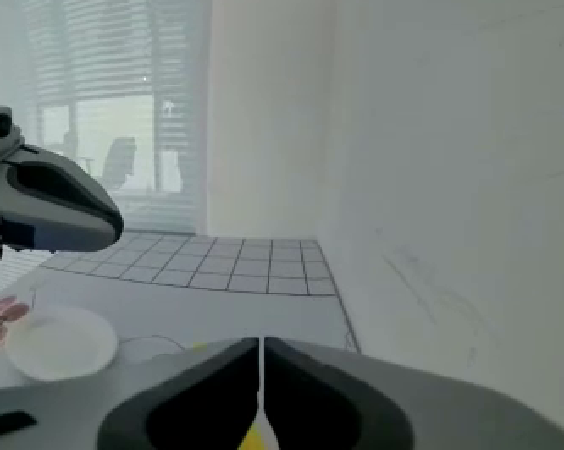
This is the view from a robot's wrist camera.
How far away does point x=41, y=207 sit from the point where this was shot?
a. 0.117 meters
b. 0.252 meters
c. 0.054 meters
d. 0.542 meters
a.
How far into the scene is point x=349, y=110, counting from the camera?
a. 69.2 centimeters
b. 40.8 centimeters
b.
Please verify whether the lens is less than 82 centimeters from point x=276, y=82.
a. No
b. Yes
b.
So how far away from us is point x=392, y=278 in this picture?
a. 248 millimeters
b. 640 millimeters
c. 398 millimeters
a.
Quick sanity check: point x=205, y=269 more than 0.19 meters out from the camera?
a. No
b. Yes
b.
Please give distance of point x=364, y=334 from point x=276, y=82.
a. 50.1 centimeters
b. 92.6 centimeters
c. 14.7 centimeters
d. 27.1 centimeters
a.
